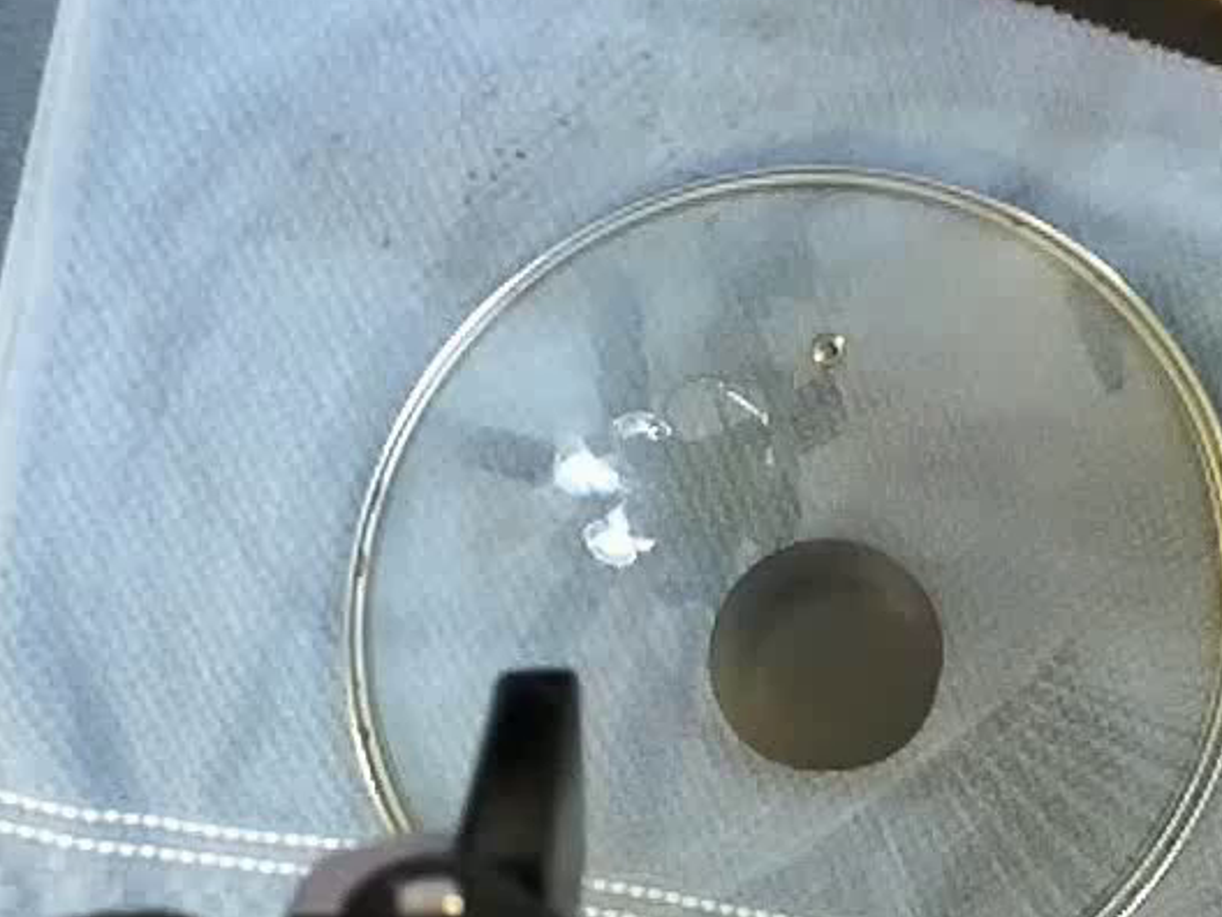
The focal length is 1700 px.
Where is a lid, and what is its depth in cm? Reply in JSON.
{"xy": [806, 473], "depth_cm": 48.7}
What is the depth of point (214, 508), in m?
0.470
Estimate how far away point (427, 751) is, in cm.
48.8
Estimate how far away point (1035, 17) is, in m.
0.477
